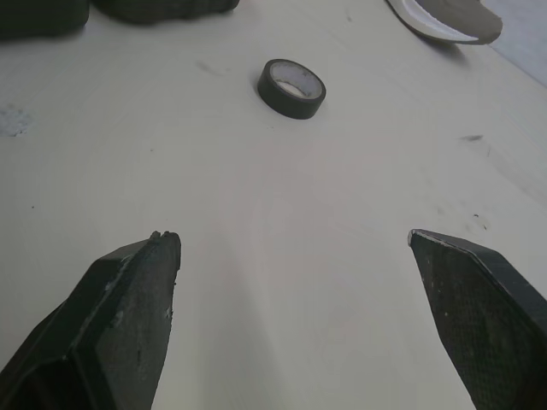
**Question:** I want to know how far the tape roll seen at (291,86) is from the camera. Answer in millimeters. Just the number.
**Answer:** 259

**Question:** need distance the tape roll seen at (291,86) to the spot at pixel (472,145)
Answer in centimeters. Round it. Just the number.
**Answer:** 20

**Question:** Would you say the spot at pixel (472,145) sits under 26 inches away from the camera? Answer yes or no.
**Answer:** Yes

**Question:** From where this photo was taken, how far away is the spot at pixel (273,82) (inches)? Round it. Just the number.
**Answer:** 9

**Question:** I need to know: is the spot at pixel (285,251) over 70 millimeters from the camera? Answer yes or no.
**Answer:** Yes

